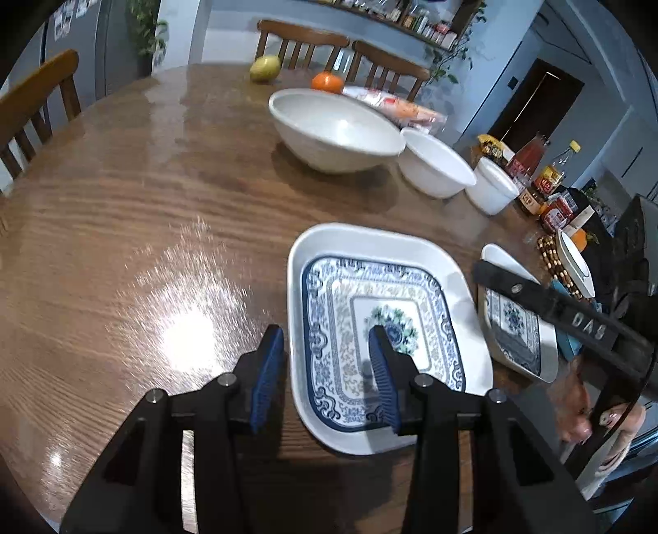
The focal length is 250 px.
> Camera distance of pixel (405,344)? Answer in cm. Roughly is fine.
Maybe 16 cm.
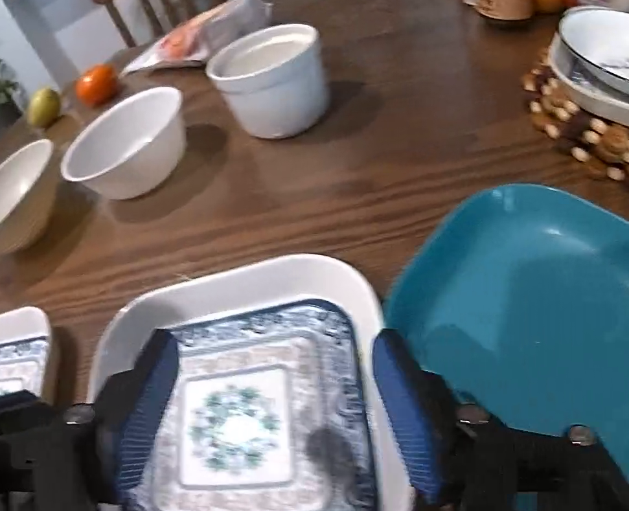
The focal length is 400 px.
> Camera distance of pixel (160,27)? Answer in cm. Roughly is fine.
Maybe 108 cm.
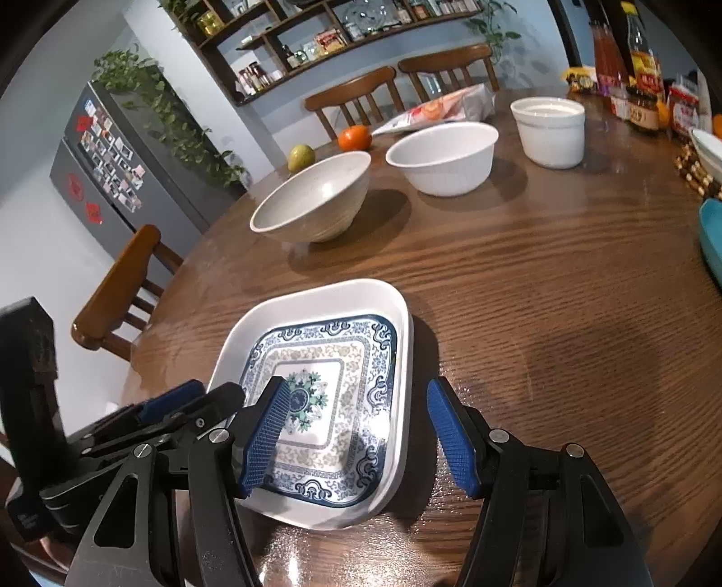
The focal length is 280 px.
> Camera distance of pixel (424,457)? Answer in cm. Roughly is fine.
Maybe 13 cm.
